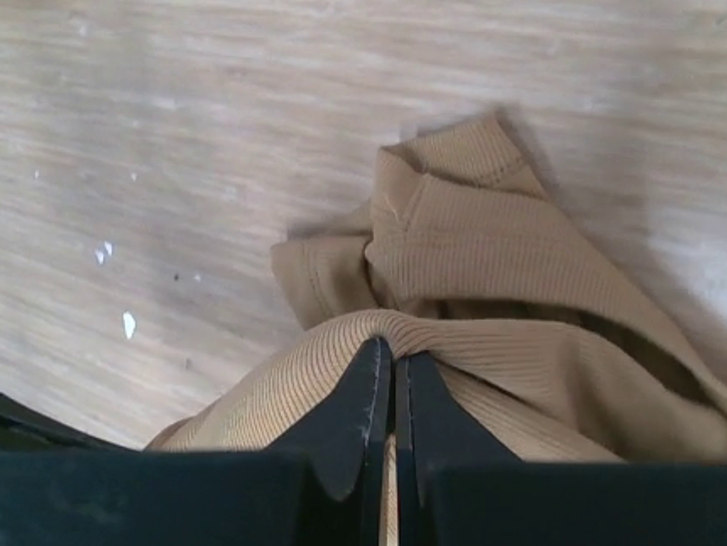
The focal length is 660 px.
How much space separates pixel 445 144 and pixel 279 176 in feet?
0.272

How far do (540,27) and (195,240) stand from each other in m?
0.193

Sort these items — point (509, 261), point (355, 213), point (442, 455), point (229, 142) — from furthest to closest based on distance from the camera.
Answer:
point (229, 142) > point (355, 213) > point (509, 261) > point (442, 455)

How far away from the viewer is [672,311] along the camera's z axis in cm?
21.4

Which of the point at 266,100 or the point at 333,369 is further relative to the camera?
the point at 266,100

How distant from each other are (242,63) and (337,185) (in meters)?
0.064

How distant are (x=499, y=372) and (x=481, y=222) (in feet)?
0.238

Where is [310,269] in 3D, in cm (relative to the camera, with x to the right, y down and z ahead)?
(-2.1, -0.1, 27.2)

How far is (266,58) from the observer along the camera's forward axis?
0.270 meters

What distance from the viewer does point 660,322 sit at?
0.681 feet

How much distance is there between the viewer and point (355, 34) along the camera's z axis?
24.5 cm

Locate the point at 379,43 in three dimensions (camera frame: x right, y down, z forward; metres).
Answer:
(0.006, -0.084, 0.241)

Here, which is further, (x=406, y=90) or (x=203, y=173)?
(x=203, y=173)

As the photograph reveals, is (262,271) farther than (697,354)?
Yes

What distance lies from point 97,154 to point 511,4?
0.752 ft

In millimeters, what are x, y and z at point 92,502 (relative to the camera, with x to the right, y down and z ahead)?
(-14, 12, 34)

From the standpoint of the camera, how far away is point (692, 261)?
0.206 m

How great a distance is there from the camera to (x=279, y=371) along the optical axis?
0.172 m

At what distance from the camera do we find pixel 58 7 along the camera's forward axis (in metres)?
0.326

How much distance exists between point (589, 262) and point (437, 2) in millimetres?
102

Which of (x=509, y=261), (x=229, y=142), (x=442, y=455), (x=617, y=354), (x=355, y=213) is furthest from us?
(x=229, y=142)

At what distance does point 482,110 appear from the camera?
22.8 centimetres

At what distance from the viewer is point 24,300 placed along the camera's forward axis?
0.431m
